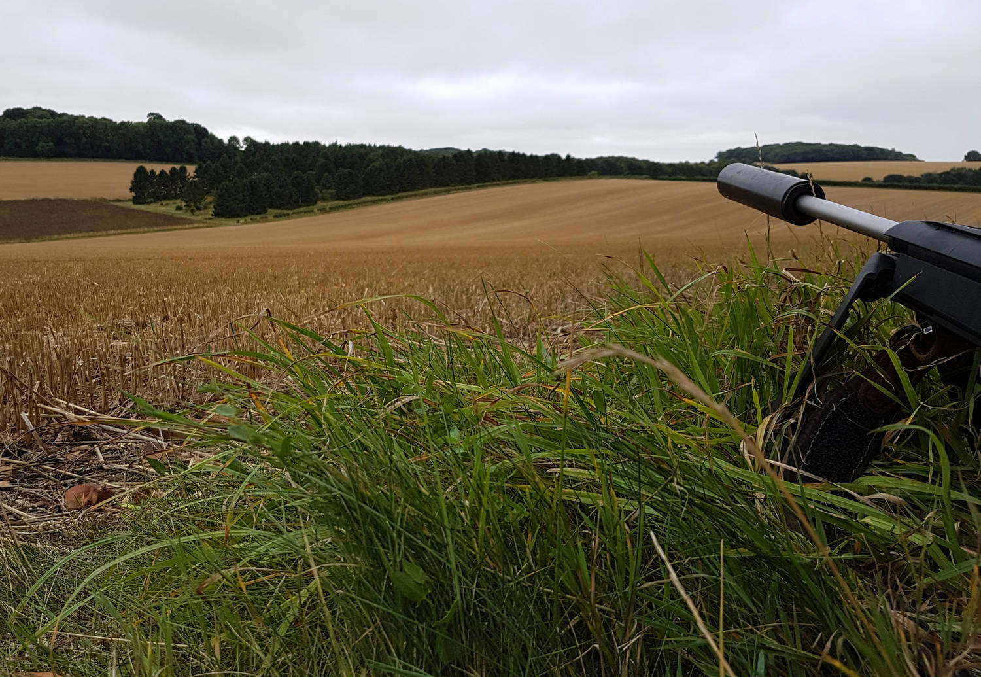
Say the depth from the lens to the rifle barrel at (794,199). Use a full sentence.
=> The rifle barrel at (794,199) is at a depth of 77.1 cm.
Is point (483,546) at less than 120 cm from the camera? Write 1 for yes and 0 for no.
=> 1
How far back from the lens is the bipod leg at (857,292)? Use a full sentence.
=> Seen from the camera, the bipod leg at (857,292) lies at a depth of 74.4 cm.
